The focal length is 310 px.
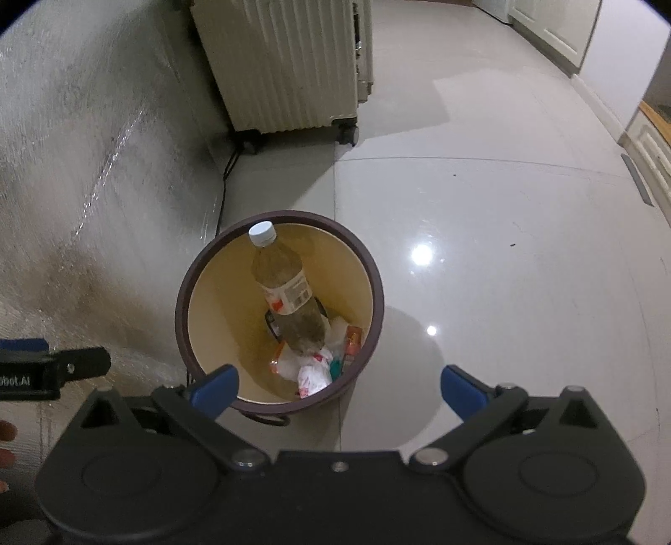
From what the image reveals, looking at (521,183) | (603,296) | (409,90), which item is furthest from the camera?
(409,90)

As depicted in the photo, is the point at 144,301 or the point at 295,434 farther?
the point at 295,434

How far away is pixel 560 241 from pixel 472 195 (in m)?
0.259

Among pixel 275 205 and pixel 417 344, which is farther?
pixel 275 205

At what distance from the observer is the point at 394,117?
2.793 feet

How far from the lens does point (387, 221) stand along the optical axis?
2.263ft

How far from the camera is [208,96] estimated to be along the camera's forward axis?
60.2 centimetres

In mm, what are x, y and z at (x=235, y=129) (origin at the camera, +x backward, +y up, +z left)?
(-746, 448, 295)

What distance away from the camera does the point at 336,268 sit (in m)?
0.450

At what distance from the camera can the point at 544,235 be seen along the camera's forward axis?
0.646 metres

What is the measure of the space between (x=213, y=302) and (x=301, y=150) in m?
0.574

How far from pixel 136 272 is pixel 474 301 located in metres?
0.616

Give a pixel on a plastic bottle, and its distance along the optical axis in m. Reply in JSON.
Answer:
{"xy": [287, 289], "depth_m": 0.415}

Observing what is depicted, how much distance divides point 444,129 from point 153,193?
801 millimetres

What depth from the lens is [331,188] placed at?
0.742 metres

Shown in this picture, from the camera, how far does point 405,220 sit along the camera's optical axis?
68.7 cm

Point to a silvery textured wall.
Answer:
[84, 167]

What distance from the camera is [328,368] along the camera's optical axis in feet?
1.616

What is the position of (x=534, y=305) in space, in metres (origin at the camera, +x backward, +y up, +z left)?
(-0.580, -0.031, -0.411)

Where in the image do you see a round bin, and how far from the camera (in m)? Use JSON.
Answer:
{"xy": [184, 302], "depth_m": 0.352}
